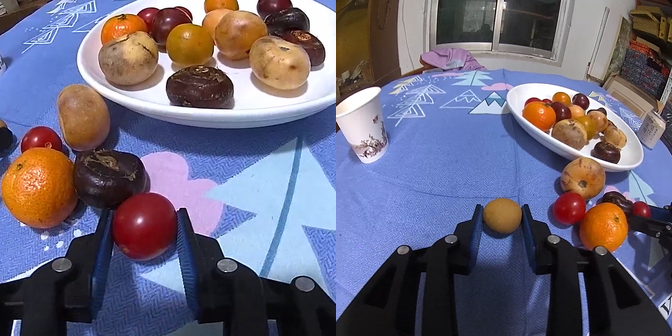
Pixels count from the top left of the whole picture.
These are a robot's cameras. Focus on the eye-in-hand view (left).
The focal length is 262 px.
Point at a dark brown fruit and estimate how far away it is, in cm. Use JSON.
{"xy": [109, 177], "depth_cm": 12.7}
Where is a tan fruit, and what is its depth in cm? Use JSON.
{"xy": [83, 116], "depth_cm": 15.4}
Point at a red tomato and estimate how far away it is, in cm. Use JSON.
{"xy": [144, 226], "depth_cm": 10.7}
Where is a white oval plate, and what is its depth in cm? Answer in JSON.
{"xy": [228, 115], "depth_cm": 12.4}
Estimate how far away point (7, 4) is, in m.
1.058
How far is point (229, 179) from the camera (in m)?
0.141
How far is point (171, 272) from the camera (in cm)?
11.7
